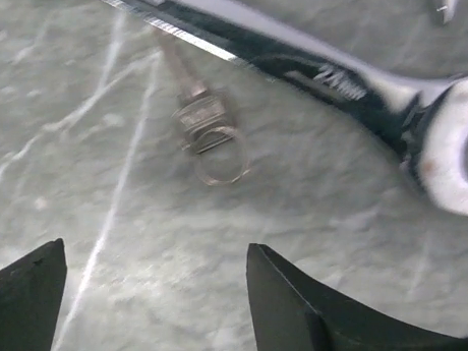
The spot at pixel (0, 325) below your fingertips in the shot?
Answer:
yes
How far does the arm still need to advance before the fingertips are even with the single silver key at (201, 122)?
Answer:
5.4 centimetres
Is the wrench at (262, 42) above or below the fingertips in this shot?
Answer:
above
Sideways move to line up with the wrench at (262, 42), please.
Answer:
3.7 centimetres right
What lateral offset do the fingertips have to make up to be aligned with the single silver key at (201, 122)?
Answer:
1.7 centimetres right
